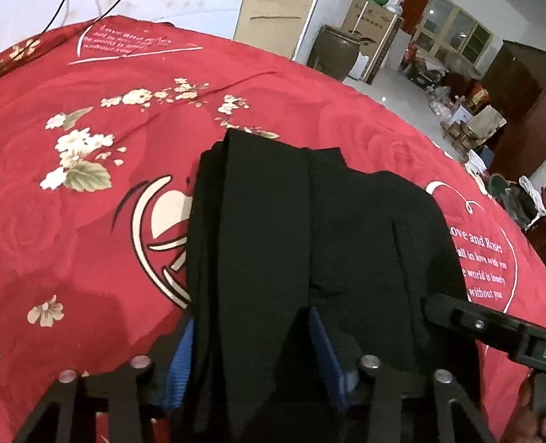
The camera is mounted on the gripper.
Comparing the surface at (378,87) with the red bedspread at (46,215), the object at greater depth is the surface at (378,87).
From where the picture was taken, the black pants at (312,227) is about 14.4 centimeters away.
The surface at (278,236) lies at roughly 12.5 centimeters from the camera.
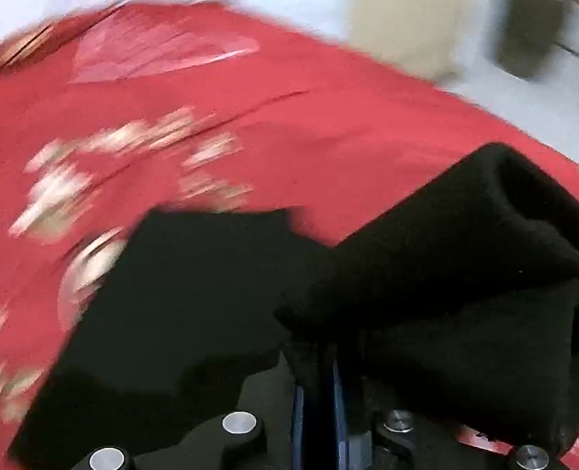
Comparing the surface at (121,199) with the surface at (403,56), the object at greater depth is the surface at (403,56).
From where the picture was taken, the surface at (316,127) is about 37.2 centimeters away.
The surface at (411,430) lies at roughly 7.3 centimeters from the camera.
